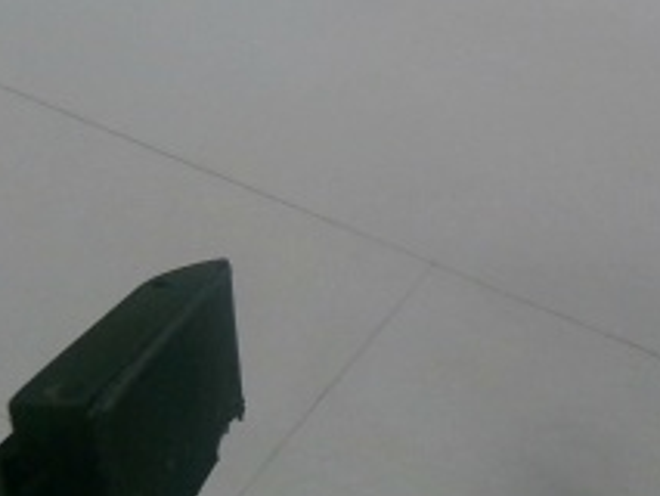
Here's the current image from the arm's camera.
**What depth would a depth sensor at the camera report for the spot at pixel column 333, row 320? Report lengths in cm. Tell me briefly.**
The camera is 17.7 centimeters from the spot at pixel column 333, row 320.

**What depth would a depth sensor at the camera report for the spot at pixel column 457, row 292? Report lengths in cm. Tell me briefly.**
The camera is 17.4 centimeters from the spot at pixel column 457, row 292.

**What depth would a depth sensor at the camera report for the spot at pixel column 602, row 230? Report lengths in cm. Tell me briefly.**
The camera is 17.8 centimeters from the spot at pixel column 602, row 230.

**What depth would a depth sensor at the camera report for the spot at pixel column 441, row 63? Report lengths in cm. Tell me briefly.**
The camera is 25.2 centimeters from the spot at pixel column 441, row 63.

